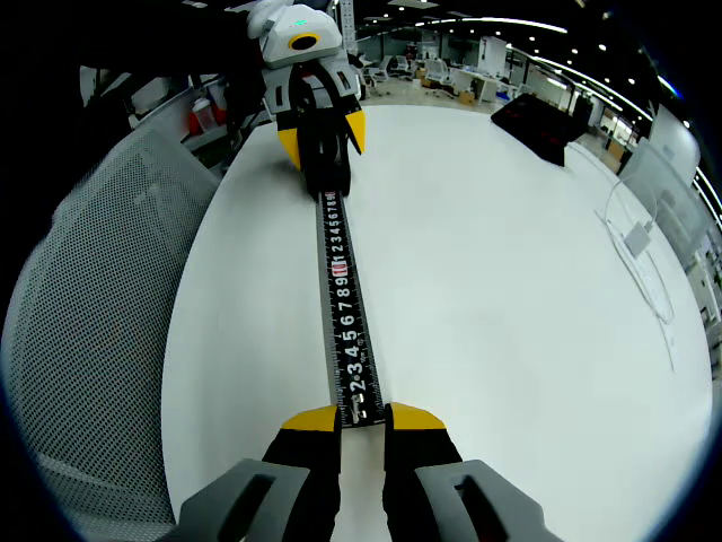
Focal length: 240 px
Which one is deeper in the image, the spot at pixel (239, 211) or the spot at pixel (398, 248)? the spot at pixel (239, 211)
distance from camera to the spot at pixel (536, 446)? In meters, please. 0.100 m
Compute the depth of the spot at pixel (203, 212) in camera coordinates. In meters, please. 0.264 m
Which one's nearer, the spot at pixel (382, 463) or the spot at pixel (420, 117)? the spot at pixel (382, 463)
